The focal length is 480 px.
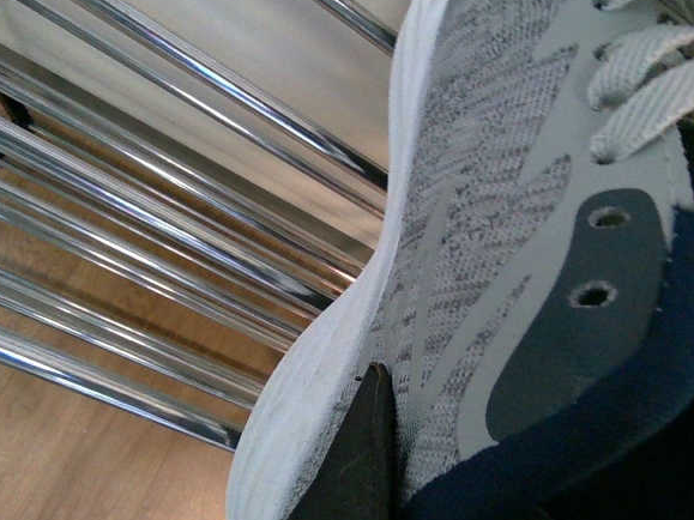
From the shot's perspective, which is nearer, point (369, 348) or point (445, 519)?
point (445, 519)

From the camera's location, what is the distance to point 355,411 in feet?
0.254

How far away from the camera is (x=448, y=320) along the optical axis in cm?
8.1

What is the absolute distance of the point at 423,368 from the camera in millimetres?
80

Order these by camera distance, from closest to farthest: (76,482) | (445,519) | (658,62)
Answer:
(445,519) → (658,62) → (76,482)

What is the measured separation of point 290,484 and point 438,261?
0.204 feet

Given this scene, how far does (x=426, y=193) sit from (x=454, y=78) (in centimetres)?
3.2

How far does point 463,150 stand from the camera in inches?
4.04

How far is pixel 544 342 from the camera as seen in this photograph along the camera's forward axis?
0.212ft

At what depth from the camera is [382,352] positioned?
99 mm

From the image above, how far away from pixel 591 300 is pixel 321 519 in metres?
0.046

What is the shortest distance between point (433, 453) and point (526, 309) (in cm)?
2.5

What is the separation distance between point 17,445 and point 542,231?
678mm

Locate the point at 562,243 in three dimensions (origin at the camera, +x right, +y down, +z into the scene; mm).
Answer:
(32, -2, 71)

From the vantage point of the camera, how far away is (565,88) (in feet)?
0.285

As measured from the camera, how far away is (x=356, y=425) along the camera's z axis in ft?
0.243

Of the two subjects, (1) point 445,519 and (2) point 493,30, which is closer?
(1) point 445,519

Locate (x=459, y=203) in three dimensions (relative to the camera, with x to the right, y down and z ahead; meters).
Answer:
(0.022, -0.011, 0.095)

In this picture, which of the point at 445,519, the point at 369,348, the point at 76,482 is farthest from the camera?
the point at 76,482

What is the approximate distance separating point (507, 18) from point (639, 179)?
0.189ft

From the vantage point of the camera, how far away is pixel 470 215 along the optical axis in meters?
0.090

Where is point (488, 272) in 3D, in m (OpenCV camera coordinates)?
(0.023, 0.002, 0.079)
